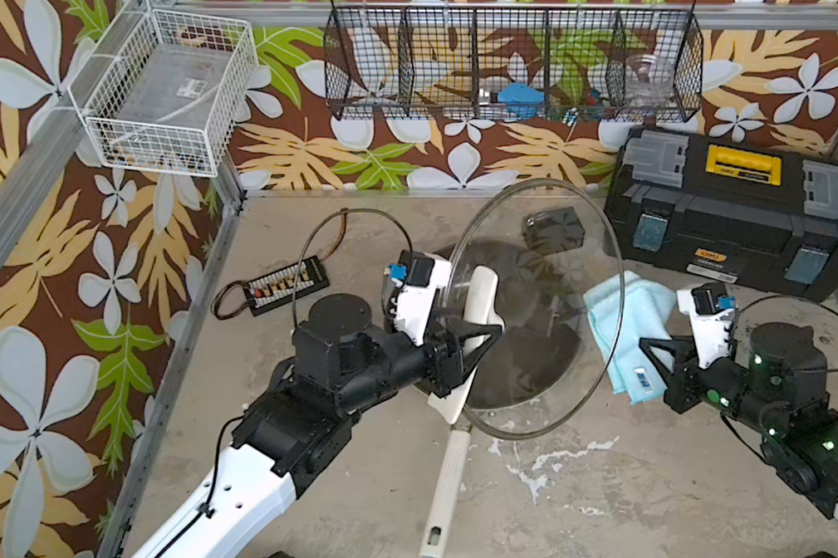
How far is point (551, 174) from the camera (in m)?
1.246
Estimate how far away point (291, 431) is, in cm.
53.3
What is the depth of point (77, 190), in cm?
79.9
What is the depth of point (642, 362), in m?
0.985
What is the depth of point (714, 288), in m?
0.682
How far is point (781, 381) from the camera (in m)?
0.592
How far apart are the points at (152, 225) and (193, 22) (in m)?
0.326
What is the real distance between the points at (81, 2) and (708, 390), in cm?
93.7
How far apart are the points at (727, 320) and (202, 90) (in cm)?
77.4
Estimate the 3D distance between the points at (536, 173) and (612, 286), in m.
0.490
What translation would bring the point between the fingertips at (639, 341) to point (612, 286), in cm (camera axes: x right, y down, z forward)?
-3.2, -6.9, 1.7
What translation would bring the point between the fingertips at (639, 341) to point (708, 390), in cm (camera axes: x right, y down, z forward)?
5.2, 4.1, -10.0
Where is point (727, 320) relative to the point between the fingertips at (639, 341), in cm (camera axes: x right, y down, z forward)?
7.1, -3.8, -10.8
